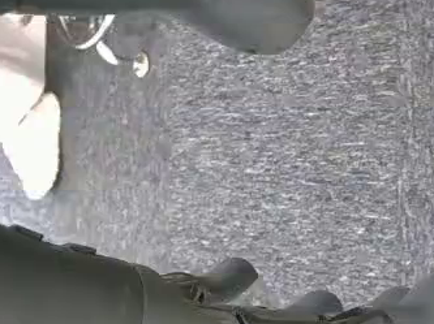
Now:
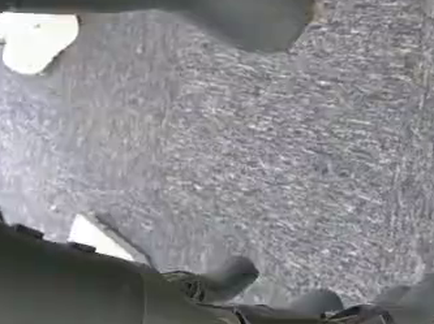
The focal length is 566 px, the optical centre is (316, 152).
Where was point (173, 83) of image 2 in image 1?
[164, 146]
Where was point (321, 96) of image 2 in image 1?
[311, 127]
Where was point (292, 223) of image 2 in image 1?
[305, 257]
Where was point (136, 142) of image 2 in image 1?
[136, 211]
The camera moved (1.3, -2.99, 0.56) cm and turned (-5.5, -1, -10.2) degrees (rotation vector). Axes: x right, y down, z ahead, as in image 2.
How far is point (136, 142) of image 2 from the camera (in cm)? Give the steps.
Same point in image 1: (136, 211)
Lens distortion: small
With the camera's turn undone = (136, 211) rotated by (5.5, 1, 10.2) degrees = (145, 125)
Shift in y = 125 − 142 = -17 px
Pixels from centre = 125 − 152 = -27 px
Depth = (focal length × move down − pixels from centre × move ahead) / shift = (566 × (-2.99) − (-27) × 0.56) / (-17) = (-1692.34 − (-15.12)) / (-17) = -1677.22 / (-17) = 98.7 cm
